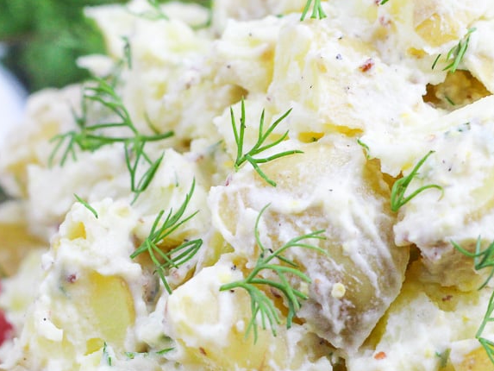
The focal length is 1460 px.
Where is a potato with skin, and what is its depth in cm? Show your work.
Location: (328, 209)
Edge pixels: (271, 162), (383, 312)
Apparent size = √((383 − 271)² + (312 − 162)²) = 187 px
Physical size ≈ 3.0 cm
Depth = focal length × physical size ÷ apparent size = 1460 × 3.0 ÷ 187 = 23.4 cm
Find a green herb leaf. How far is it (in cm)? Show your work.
Location: (274, 281)
Edge pixels: (253, 338), (300, 235)
Apparent size = √((300 − 253)² + (338 − 235)²) = 113 px
Physical size ≈ 1.8 cm
Depth = focal length × physical size ÷ apparent size = 1460 × 1.8 ÷ 113 = 23.3 cm
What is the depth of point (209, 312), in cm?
23.1
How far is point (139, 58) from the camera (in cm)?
27.5
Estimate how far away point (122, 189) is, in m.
0.266
